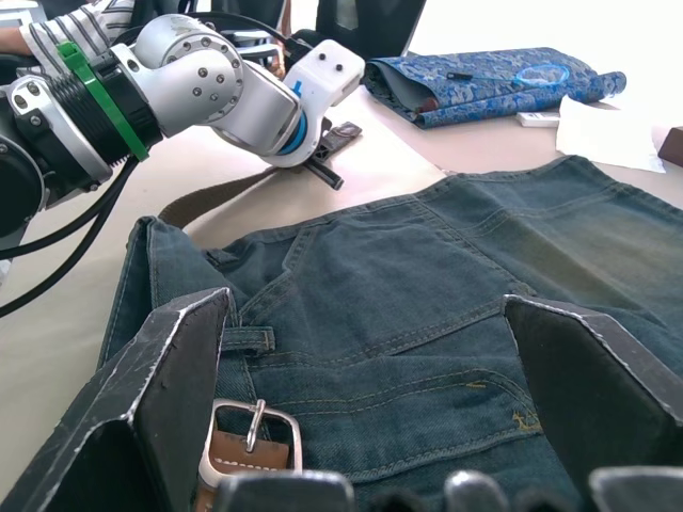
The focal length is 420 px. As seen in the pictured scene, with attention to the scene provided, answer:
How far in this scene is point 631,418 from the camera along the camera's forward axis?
0.209 feet

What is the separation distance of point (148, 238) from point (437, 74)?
0.550 meters

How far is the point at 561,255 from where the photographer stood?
1.110 feet

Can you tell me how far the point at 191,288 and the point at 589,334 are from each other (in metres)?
0.207

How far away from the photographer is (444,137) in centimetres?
55.8

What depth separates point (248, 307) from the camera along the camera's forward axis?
0.839 feet

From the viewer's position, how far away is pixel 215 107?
0.273 meters

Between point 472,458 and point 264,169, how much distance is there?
14.41 inches

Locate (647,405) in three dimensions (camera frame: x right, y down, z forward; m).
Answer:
(0.045, 0.022, 0.061)

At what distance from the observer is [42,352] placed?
0.863ft

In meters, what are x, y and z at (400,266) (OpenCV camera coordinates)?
(0.046, 0.007, 0.324)

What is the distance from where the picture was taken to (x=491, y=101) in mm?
616

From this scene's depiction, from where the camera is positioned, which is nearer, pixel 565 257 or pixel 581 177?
pixel 565 257

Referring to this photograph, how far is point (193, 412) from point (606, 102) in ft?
2.961

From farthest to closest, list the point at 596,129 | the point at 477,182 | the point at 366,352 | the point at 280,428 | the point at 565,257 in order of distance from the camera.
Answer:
the point at 596,129 → the point at 477,182 → the point at 565,257 → the point at 366,352 → the point at 280,428

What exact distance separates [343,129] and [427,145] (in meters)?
0.114

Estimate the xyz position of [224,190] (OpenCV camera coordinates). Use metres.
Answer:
(-0.111, -0.063, 0.400)

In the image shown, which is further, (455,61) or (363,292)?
(455,61)

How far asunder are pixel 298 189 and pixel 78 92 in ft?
0.753

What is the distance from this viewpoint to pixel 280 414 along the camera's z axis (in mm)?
196

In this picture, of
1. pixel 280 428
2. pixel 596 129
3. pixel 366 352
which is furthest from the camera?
pixel 596 129

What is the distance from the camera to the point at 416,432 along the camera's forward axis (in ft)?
0.679

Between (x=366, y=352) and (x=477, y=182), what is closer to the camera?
(x=366, y=352)
